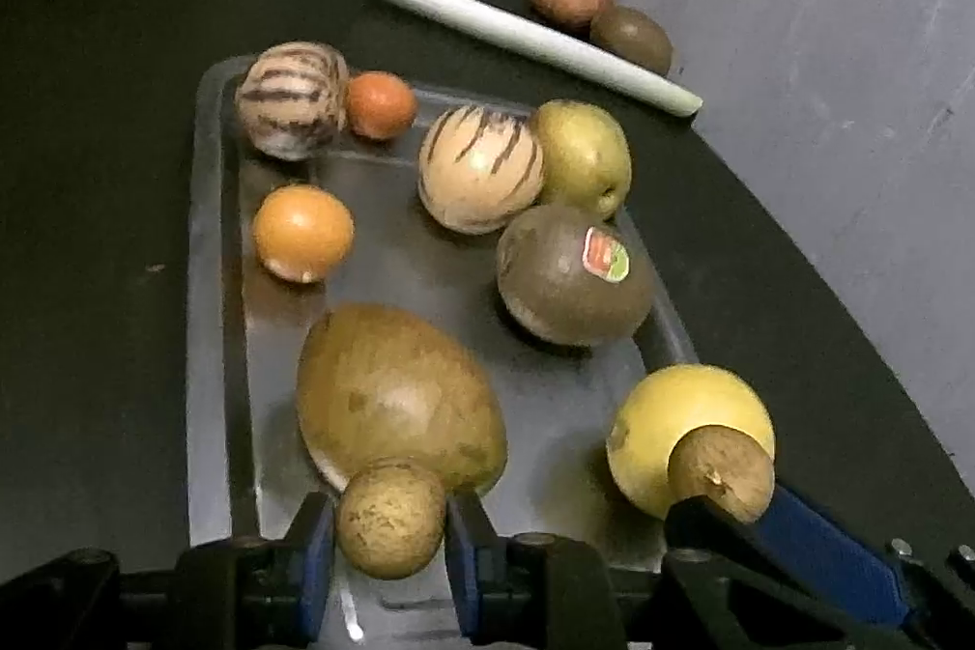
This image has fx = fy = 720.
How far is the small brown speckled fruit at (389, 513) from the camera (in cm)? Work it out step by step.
Actual span ≈ 2.6 cm
Opposite edges: (384, 580), (394, 462)
Span in the image = √((394 - 384)² + (580 - 462)²) = 118 px
Distance = focal length · actual span / span in the image = 720 · 2.6 / 118 = 15.9 cm
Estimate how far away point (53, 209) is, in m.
0.251
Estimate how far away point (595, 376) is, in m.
0.289
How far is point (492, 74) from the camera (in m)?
0.422
